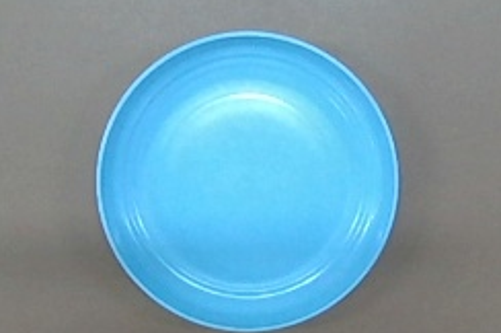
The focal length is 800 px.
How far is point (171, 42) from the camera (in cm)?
52.0
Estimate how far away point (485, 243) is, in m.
0.552
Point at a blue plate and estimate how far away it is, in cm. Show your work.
Location: (245, 161)
Edges: (97, 181), (397, 181)
Size in pixels = 397 - 97 = 300 px
True size: about 19.6 cm
Distance = focal length * true size / size in pixels = 800 * 19.6 / 300 = 52.3 cm
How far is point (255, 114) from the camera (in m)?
0.525
